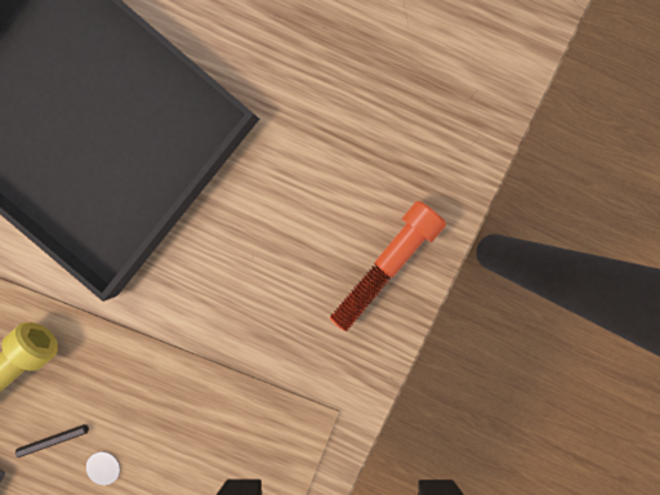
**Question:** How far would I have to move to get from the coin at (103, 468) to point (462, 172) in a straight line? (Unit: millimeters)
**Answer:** 324 mm

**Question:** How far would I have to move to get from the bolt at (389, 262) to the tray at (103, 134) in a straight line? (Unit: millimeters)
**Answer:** 210 mm

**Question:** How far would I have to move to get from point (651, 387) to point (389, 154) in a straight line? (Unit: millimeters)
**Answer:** 1222 mm

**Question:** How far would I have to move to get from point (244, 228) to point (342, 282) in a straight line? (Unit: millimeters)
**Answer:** 76 mm

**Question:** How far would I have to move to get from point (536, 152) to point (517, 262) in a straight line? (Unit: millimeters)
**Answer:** 410 mm

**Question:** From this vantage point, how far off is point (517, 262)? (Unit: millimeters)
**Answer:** 882 mm

